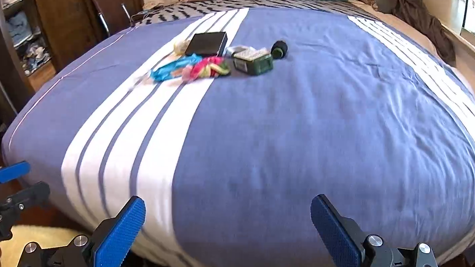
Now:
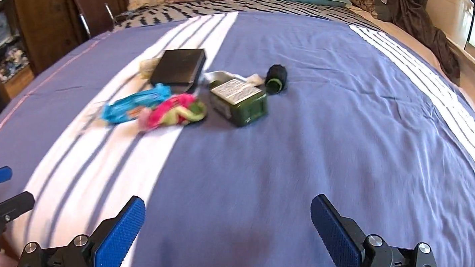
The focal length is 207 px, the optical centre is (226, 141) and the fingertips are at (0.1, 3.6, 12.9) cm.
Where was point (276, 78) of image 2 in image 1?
[279, 48]
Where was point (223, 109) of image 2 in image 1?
[242, 66]
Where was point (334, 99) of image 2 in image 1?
[323, 62]
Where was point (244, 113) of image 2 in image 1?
[257, 66]
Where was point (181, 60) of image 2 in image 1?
[208, 40]
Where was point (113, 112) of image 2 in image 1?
[159, 72]
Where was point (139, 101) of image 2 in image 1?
[180, 65]
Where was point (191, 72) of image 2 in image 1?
[217, 46]
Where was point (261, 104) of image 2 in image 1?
[269, 61]
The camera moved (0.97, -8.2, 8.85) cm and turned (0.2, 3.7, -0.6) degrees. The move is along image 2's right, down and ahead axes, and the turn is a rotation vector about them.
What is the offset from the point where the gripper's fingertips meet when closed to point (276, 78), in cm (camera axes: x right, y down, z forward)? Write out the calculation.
Same point in image 1: (279, 48)
Lens distortion: too large to triangulate
Depth by eye ≈ 24.7 cm
Right of the camera ≈ 6.4 cm
Down from the camera ≈ -8.0 cm
From the fingertips = (right, down, depth) − fingertips = (6.4, -8.0, 24.7) − (0.1, 3.6, 12.9) = (6.3, -11.6, 11.8) cm
Would closing now pinch that exact spot? no
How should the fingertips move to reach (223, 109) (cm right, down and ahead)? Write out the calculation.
Same point in image 1: (242, 66)
Lens distortion: too large to triangulate
Depth by eye ≈ 22.0 cm
Right of the camera = (x − centre x) × depth ÷ focal length = (223 − 226) × 22.0 ÷ 207 = -0.3 cm
Down from the camera = (y − centre y) × depth ÷ focal length = (109 − 141) × 22.0 ÷ 207 = -3.4 cm
From the fingertips = (right, down, depth) − fingertips = (-0.3, -3.4, 22.0) − (0.1, 3.6, 12.9) = (-0.4, -7.0, 9.1) cm
Would closing now pinch that exact spot? no
